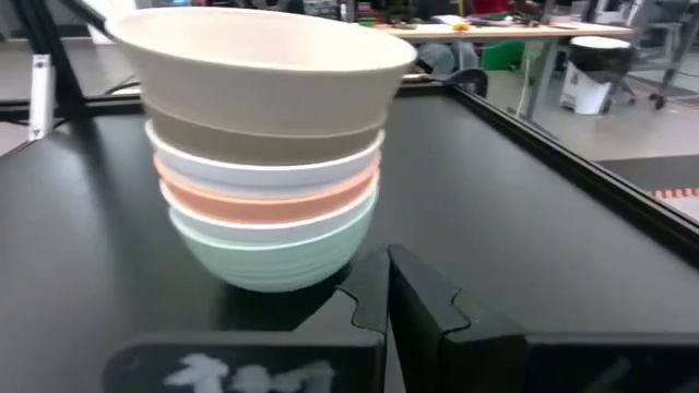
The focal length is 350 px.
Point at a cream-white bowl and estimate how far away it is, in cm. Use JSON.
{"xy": [258, 72], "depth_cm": 13.9}
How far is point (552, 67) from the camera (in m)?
2.389
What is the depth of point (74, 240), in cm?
32.7
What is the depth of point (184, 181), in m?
0.189
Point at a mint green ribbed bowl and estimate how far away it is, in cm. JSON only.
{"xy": [280, 268], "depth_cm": 21.5}
